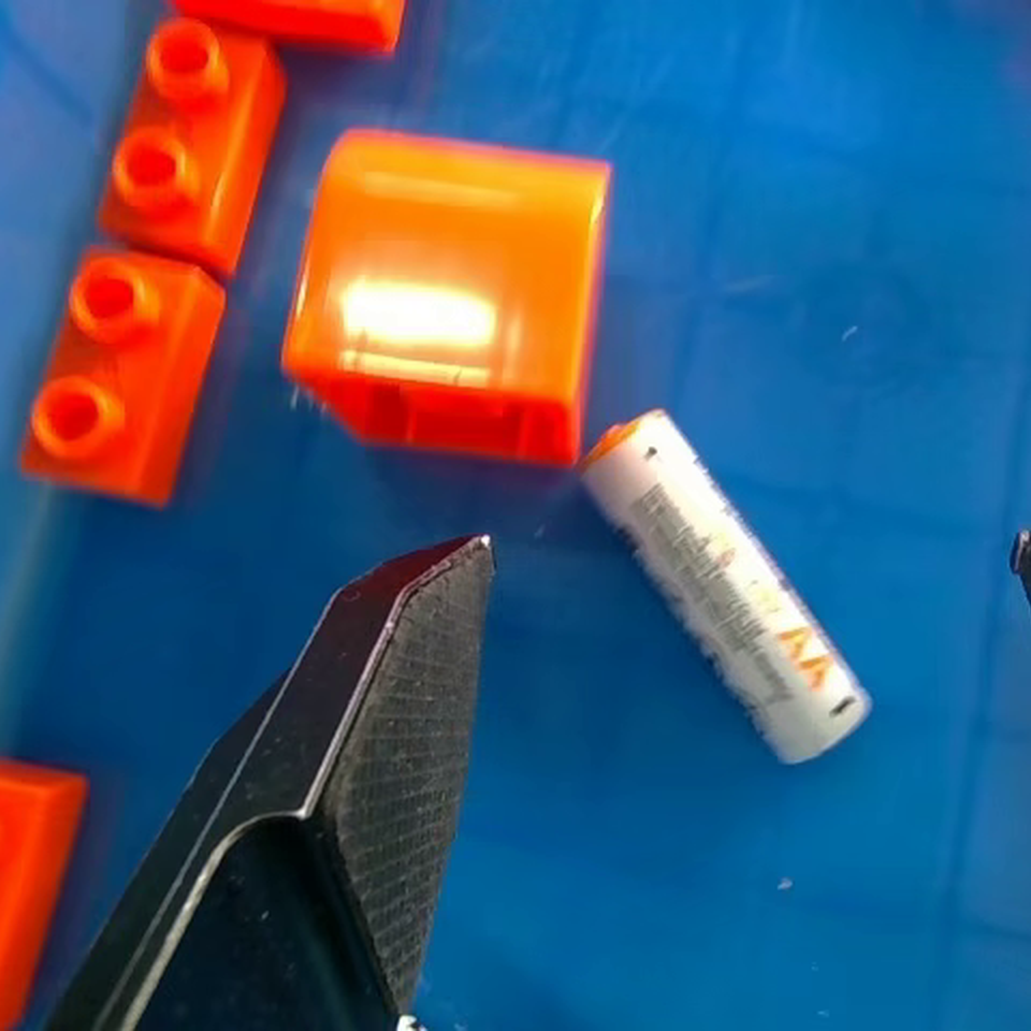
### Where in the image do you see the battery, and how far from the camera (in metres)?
(724, 587), 0.122 metres

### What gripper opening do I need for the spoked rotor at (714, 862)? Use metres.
This photo doesn't show any spoked rotor.

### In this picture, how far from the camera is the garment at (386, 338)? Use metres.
The camera can't see the garment from here.

